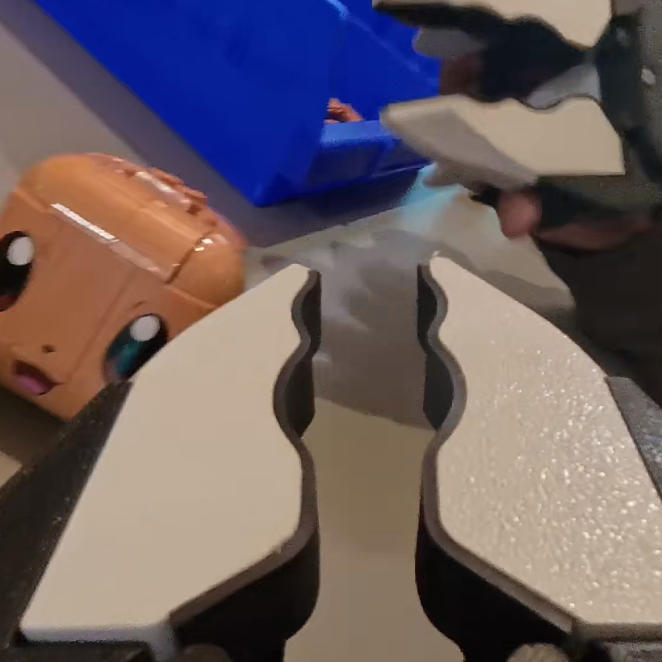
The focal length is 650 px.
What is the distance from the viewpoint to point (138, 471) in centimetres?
8.2

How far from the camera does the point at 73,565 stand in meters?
0.071

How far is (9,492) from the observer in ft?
0.263

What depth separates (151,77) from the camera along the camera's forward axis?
12.66 inches

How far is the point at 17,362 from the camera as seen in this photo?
0.164 metres

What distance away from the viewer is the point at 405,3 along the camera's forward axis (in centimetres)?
19.9

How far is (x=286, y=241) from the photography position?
308 mm

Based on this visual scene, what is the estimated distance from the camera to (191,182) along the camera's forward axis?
306 mm

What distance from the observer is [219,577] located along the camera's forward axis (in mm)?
69
